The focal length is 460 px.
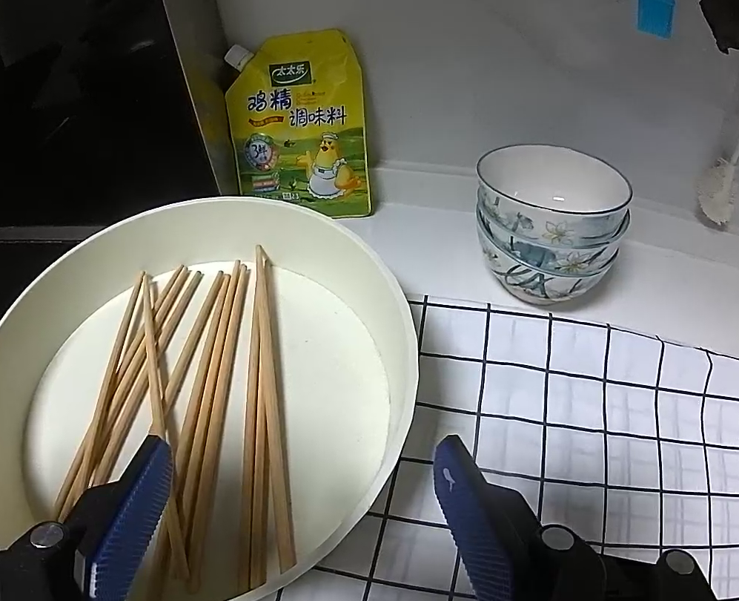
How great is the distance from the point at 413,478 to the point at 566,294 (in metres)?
0.171

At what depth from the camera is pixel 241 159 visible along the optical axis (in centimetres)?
41.0

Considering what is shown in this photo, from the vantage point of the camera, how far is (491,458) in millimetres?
270

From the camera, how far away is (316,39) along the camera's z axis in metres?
0.345

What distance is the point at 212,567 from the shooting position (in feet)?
0.660

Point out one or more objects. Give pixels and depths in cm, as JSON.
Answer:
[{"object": "checked cloth", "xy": [560, 427], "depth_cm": 28.2}]

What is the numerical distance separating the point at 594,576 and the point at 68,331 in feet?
1.229

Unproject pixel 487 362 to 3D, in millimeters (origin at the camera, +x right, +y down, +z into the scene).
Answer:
(83, 42, 311)

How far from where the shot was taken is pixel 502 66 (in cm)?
33.7

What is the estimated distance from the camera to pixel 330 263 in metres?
0.315

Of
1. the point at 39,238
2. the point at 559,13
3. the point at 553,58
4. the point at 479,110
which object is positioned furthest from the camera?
the point at 39,238

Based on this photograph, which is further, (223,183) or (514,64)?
(223,183)

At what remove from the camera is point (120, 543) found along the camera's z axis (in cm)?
7.1

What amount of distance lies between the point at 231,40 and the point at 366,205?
0.662 feet

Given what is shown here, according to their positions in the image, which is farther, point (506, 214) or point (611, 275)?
point (611, 275)

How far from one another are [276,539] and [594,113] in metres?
0.405

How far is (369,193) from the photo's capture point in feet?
1.379

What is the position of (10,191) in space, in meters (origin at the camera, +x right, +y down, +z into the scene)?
(-0.426, -0.146, 0.415)
